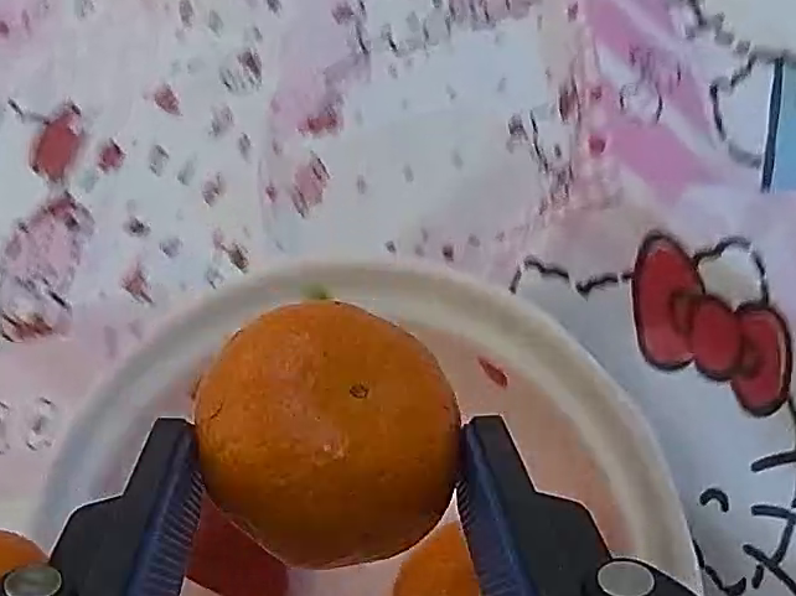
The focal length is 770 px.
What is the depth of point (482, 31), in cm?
23.4
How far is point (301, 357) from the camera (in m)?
0.115
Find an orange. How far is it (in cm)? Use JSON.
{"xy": [329, 424], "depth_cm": 10.7}
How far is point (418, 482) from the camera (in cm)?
10.7
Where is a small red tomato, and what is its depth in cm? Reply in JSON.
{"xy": [225, 558], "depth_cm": 19.4}
